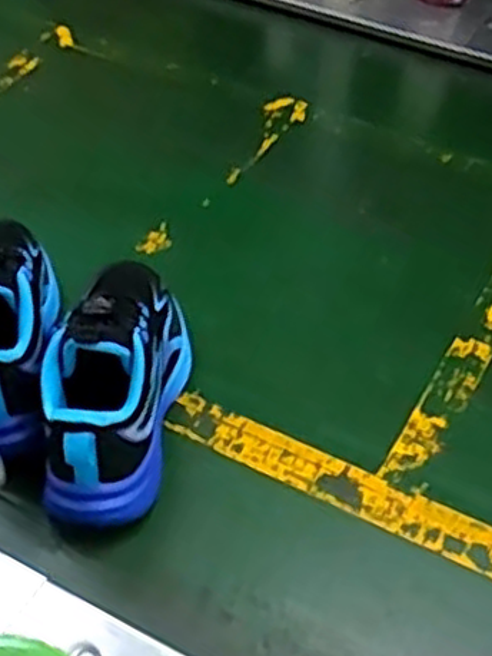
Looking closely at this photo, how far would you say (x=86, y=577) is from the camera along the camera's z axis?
0.591 meters

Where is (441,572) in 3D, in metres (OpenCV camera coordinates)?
(0.131, 0.164, 0.591)

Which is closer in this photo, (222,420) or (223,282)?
(222,420)

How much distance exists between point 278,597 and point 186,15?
35.37 inches

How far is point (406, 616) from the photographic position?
566 mm

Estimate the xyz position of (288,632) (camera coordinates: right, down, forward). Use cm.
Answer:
(2.7, 19.3, 55.9)

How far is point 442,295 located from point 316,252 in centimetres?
12.4

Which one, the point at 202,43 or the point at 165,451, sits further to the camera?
the point at 202,43

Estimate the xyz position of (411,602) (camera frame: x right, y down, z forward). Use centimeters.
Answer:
(10.8, 17.8, 57.3)

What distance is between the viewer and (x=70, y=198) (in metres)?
0.944

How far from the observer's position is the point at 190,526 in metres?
0.610

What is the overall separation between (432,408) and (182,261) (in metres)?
0.265

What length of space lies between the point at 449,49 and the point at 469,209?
296 millimetres

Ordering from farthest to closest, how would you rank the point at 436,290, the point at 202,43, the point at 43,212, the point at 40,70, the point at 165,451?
the point at 202,43 → the point at 40,70 → the point at 43,212 → the point at 436,290 → the point at 165,451

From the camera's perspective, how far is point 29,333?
2.049ft

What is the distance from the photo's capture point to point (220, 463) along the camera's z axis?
0.653 metres

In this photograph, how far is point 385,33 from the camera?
110.3cm

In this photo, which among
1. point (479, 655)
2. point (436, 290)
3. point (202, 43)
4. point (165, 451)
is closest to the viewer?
point (479, 655)

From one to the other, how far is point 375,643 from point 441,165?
537 mm

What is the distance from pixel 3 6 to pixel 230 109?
1.255 ft

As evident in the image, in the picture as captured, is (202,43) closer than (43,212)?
No

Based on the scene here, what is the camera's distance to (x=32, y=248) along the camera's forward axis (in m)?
0.752

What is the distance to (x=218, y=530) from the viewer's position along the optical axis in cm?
60.7
